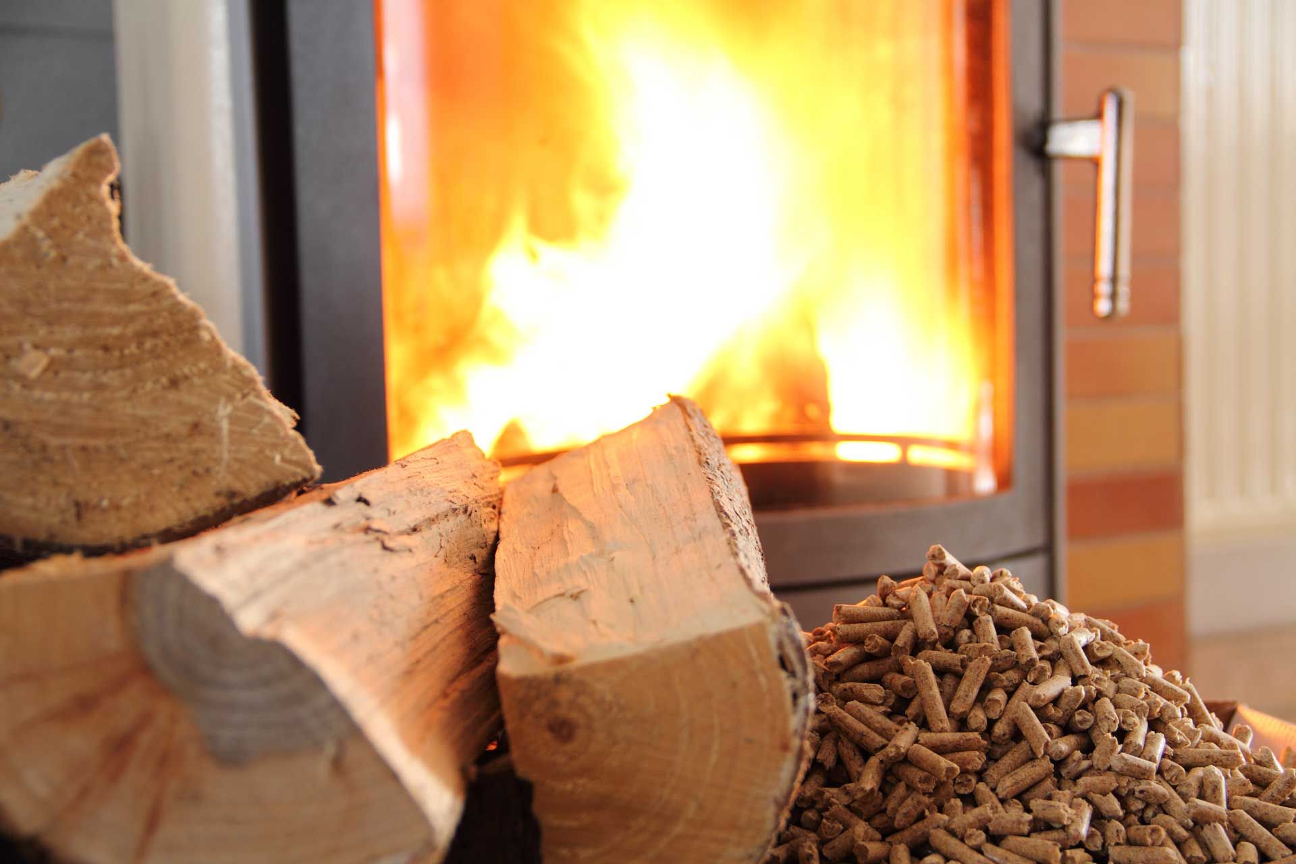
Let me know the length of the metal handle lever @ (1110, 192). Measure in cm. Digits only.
13.5
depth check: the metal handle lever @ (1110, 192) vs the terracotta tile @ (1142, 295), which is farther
terracotta tile
